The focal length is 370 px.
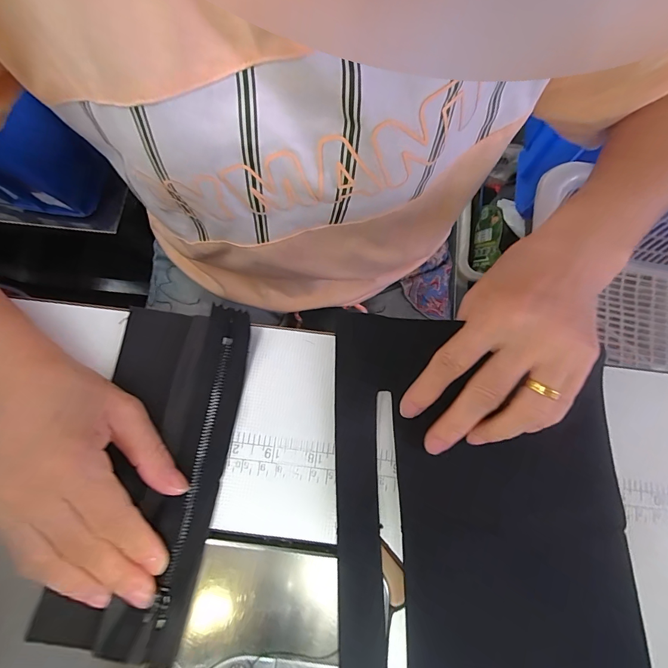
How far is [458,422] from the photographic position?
203 millimetres

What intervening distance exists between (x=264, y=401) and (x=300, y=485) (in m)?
0.05

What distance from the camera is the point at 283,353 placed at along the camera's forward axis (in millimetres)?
232

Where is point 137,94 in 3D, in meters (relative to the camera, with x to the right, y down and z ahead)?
(-0.092, -0.112, 0.170)

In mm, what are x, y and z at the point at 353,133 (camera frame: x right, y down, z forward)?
(10, -103, 185)

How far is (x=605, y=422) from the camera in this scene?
0.726 feet

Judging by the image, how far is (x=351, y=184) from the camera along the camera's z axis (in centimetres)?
20.9

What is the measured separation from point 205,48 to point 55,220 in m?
0.49

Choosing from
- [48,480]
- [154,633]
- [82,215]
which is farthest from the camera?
[82,215]

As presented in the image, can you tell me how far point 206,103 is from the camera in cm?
17.5

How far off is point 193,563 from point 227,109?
237 mm

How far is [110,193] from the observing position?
0.53 metres

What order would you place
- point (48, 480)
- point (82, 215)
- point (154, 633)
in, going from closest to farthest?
point (48, 480)
point (154, 633)
point (82, 215)

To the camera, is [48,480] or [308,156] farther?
[308,156]

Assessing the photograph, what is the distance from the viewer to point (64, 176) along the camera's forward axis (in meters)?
0.49

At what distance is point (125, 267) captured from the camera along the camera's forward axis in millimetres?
1205

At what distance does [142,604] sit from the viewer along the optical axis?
19.5 centimetres

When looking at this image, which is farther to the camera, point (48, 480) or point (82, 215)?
point (82, 215)

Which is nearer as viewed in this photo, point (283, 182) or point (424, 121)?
point (424, 121)

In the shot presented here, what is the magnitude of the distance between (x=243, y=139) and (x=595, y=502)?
0.930 ft

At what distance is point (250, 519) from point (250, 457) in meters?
0.03

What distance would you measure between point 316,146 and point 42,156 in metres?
0.46

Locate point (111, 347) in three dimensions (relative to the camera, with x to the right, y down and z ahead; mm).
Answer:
(-137, 8, 229)
